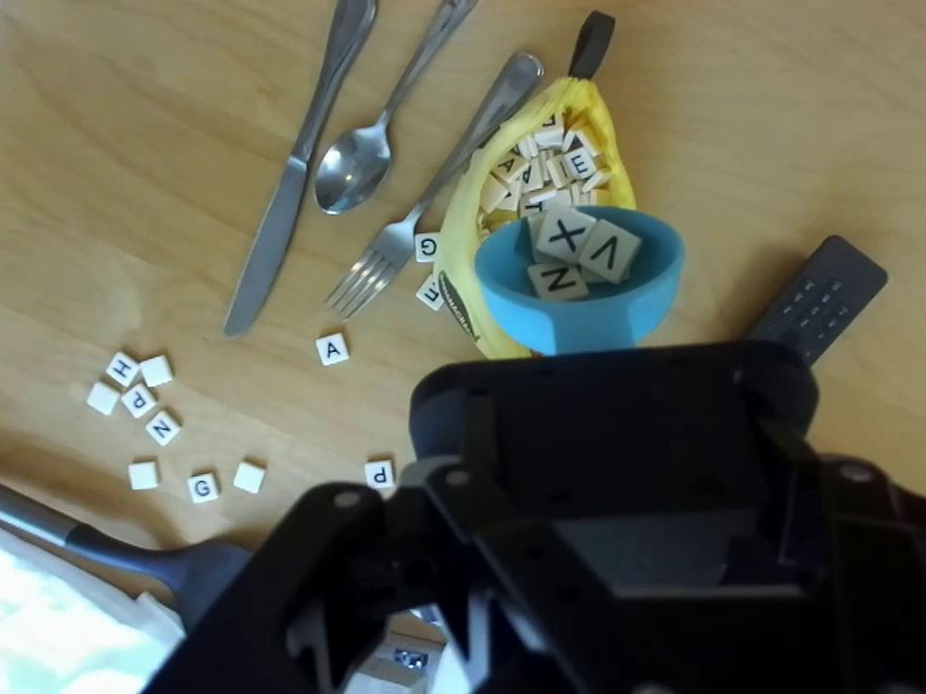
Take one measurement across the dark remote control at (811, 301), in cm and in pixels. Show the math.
True span ≈ 4.5 cm
Edge pixels: (789, 282), (844, 329)
Apparent span = sqrt((844 - 789)^2 + (329 - 282)^2) = 72 px
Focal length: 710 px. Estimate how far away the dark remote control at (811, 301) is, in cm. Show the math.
Distance = focal length * true span / apparent span = 710 * 4.5 / 72 = 44.4 cm
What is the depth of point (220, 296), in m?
0.50
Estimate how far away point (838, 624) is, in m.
0.08
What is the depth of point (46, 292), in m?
0.51
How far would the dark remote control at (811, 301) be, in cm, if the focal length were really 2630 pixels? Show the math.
Distance = focal length * true span / apparent span = 2630 * 4.5 / 72 = 164.4 cm
